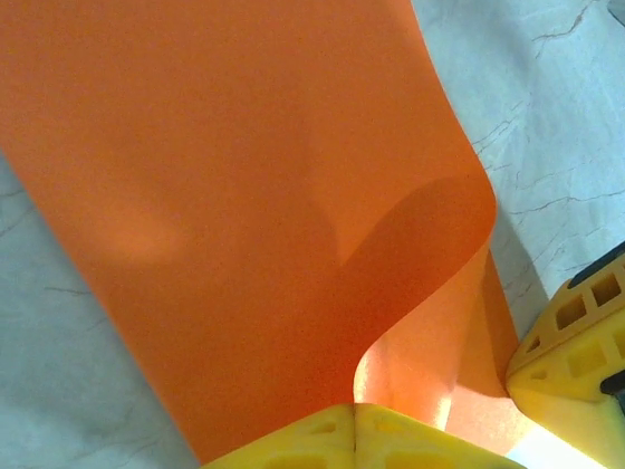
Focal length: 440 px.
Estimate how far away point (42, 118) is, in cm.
7.5
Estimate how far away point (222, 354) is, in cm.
9.4
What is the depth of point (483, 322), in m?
0.131
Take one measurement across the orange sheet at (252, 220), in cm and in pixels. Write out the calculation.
Actual span ≈ 10.8 cm
Endpoints: (53, 229), (494, 211)
Apparent span = sqrt((494 - 53)^2 + (229 - 211)^2) = 441 px
